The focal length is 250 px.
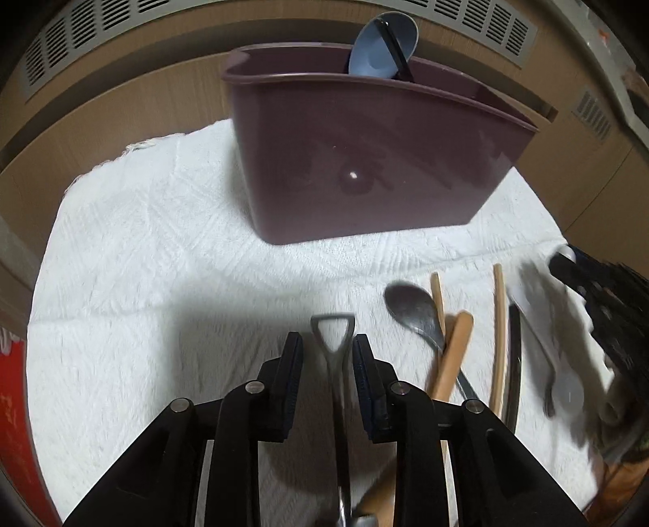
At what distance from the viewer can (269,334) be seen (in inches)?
4.95

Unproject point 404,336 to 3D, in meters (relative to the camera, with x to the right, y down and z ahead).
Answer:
(0.045, 0.035, 0.133)

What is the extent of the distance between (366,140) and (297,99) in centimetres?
3.6

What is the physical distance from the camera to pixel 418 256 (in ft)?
0.53

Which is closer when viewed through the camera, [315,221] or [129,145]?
[315,221]

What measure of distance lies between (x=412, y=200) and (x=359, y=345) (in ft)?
0.30

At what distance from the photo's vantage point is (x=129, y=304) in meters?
0.12

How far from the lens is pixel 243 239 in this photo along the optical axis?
0.15 metres

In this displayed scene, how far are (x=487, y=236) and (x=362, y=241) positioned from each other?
4.66 inches

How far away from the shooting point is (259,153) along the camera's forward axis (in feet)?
0.31

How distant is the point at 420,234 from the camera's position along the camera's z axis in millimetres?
171

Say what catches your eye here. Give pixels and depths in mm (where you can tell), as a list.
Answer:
- dark metal spoon (409, 306): 140 mm
- light wooden spoon (452, 357): 124 mm
- triangular loop handle (332, 324): 132 mm
- white textured cloth (162, 264): 136 mm
- purple plastic utensil bin (365, 162): 108 mm
- blue-grey plastic scoop (383, 45)

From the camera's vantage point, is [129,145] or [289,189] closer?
[289,189]

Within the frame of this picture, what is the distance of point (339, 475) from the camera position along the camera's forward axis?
9.4cm

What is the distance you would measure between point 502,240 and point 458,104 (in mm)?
149

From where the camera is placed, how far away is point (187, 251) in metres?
0.14

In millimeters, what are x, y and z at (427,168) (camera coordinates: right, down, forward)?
(55, -57, 118)

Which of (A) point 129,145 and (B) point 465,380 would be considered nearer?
(B) point 465,380
